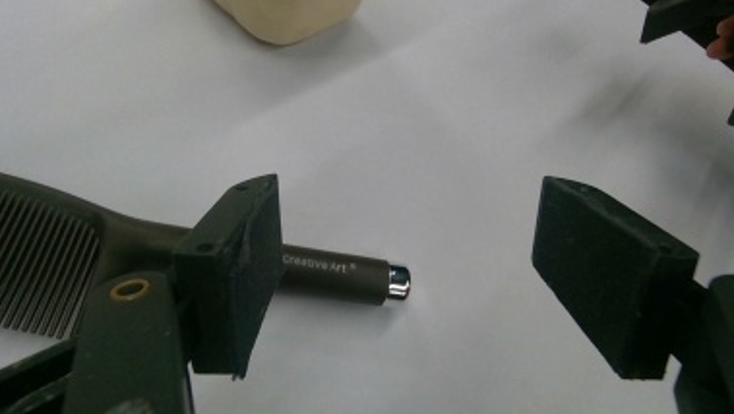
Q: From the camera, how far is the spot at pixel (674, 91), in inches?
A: 14
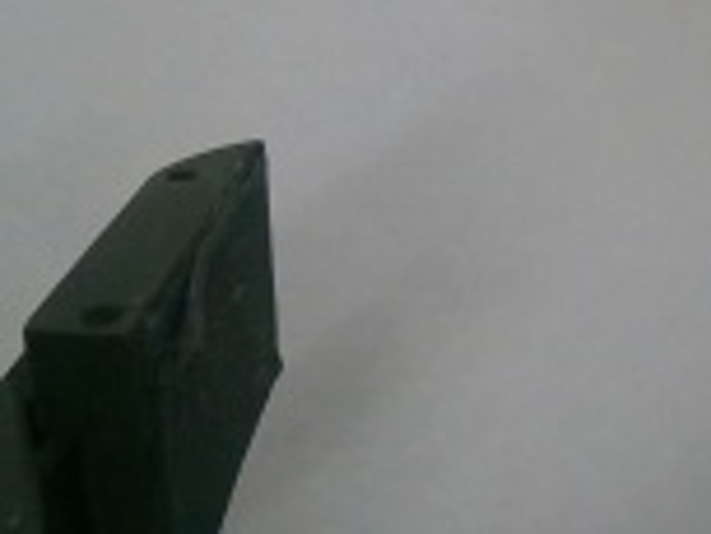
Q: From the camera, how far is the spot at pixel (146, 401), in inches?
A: 3
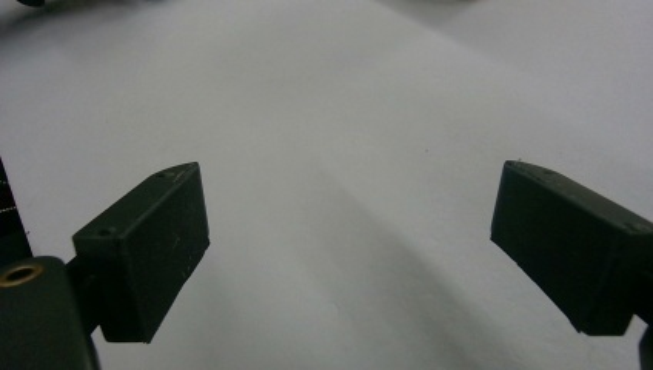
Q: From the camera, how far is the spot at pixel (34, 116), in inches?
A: 9
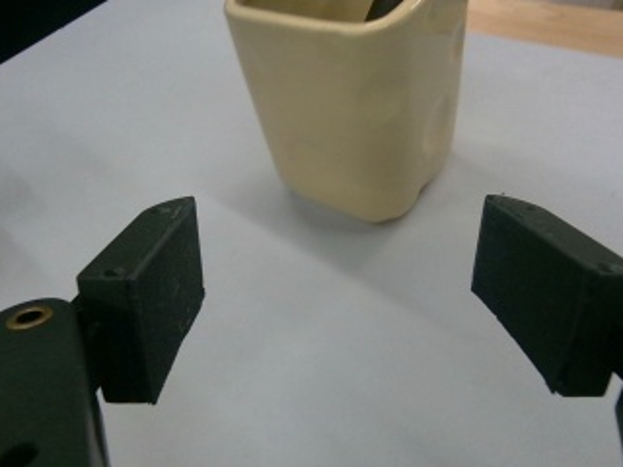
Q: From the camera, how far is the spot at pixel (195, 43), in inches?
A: 16
